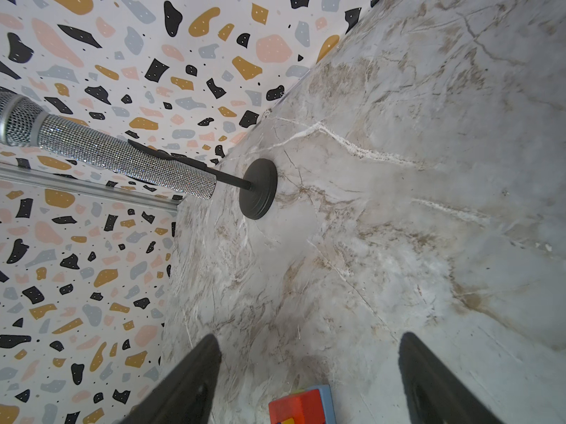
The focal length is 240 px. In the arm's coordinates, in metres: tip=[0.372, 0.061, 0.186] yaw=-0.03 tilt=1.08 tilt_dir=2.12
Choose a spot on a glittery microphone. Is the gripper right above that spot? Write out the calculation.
Glittery microphone: pixel (121, 154)
Where the gripper would land: (447, 323)
Error right in the image ≈ -0.262 m
Error up in the image ≈ 0.178 m
Image right, in the arm's axes = (cos(yaw), sin(yaw)) = (cos(-0.03), sin(-0.03)) = (1.000, -0.030)
Image up, in the arm's axes = (-sin(yaw), cos(yaw)) = (0.030, 1.000)
Move = error right × image right + error up × image up = -0.262 × (1.000, -0.030) + 0.178 × (0.030, 1.000) = (-0.257, 0.186) m
New position = tip + move = (0.372, 0.061) + (-0.257, 0.186) = (0.115, 0.247) m
Distance to move = √((-0.257)² + 0.186²) = 0.317 m
Lined up (within 0.02 m)? 0.317 ≥ 0.02, so no
